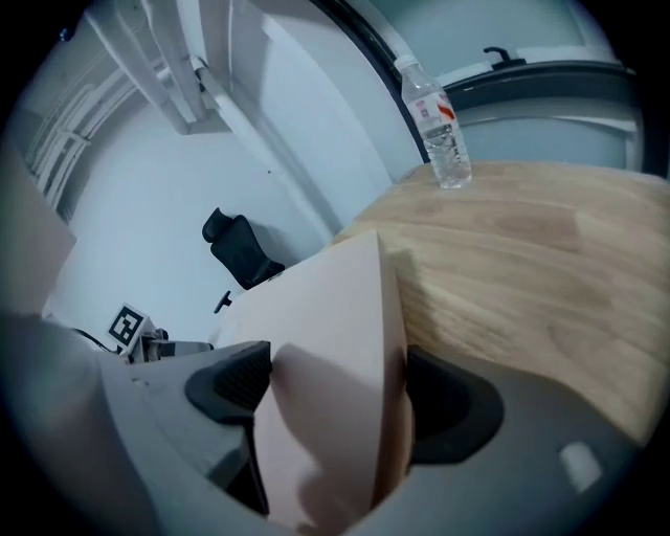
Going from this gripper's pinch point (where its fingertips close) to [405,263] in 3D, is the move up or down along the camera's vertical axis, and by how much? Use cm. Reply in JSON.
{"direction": "up", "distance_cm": 5.9}

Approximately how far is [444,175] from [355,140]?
1.531 feet

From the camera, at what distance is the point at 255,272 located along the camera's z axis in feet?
4.336

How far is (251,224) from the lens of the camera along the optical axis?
1380 mm

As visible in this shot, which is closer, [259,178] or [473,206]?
[473,206]

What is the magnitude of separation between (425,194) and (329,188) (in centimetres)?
95.6

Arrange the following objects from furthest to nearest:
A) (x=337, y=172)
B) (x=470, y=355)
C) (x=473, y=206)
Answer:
(x=337, y=172), (x=473, y=206), (x=470, y=355)

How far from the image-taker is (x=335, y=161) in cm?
77.9

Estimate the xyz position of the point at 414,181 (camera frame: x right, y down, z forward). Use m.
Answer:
(0.193, -0.214, 0.339)

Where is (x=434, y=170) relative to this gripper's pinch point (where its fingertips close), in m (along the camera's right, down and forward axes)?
(0.186, -0.230, 0.124)

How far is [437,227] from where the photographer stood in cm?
19.0

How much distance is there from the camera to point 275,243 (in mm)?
1540

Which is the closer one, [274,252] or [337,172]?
[337,172]

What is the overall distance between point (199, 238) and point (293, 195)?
39.79 inches

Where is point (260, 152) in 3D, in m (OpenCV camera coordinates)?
(-0.497, -0.765, 0.846)

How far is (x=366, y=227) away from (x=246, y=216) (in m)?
1.430

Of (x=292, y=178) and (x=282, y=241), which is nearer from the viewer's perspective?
(x=292, y=178)

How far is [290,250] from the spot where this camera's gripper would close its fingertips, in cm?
161.3

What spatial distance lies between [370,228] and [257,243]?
3.864ft

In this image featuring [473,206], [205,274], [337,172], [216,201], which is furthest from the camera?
[205,274]

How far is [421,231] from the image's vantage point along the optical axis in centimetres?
20.3

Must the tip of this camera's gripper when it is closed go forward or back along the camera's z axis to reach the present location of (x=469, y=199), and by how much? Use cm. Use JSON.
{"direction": "forward", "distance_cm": 8.0}

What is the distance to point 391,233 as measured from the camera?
0.793 feet

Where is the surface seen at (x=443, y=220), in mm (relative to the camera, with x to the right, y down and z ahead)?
(151, -67, 192)

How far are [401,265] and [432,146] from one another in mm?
210

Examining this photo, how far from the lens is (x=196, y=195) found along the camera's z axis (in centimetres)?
107.1

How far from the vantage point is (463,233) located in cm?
15.6
